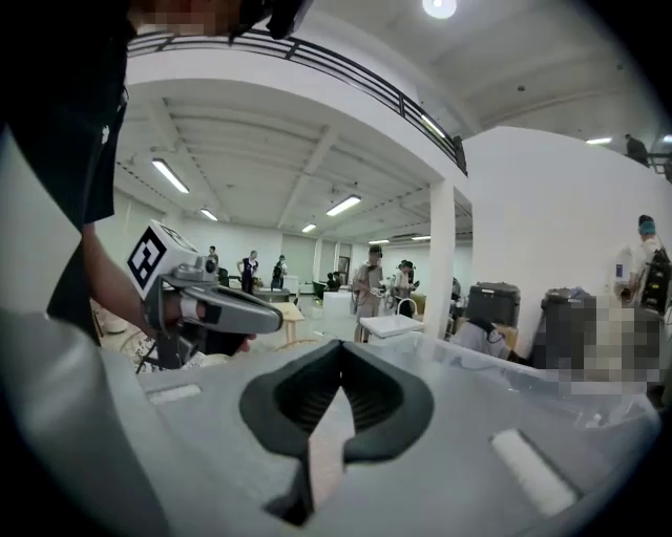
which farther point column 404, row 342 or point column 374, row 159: point column 374, row 159
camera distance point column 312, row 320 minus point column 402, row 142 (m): 2.52
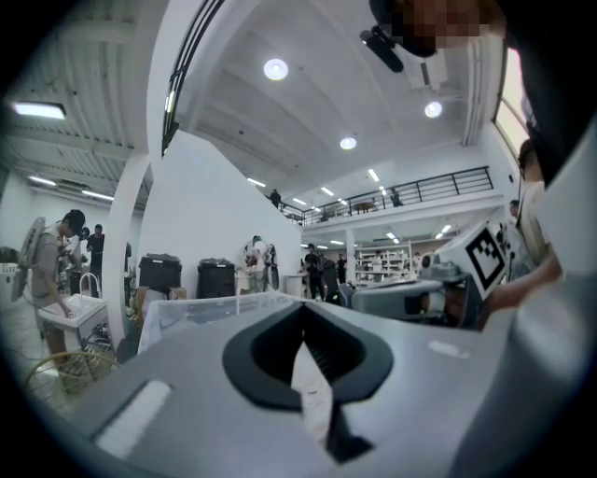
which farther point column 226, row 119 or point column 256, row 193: point column 226, row 119
